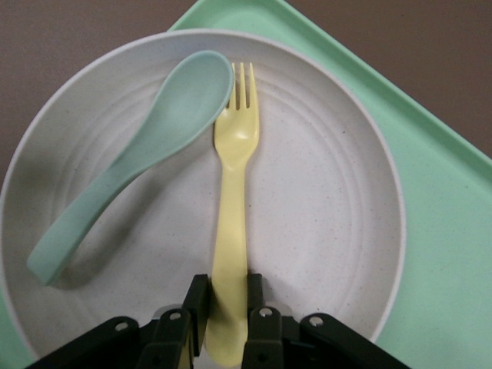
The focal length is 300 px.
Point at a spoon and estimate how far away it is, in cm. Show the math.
Position in the image: (194, 95)
Edge pixels: (45, 284), (223, 56)
Apparent size = √((223 − 45)² + (284 − 56)²) = 289 px
Real size ≈ 15.1 cm
Distance = focal length × real size ÷ apparent size = 300 × 15.1 ÷ 289 = 15.7 cm
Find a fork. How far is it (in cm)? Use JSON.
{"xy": [236, 132], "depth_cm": 17.3}
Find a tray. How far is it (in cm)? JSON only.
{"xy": [438, 327], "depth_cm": 16.1}
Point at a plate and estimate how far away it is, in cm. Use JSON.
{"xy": [325, 211], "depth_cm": 16.9}
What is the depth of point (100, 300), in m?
0.161
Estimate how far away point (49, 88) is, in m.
0.186
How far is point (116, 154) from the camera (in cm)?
17.2
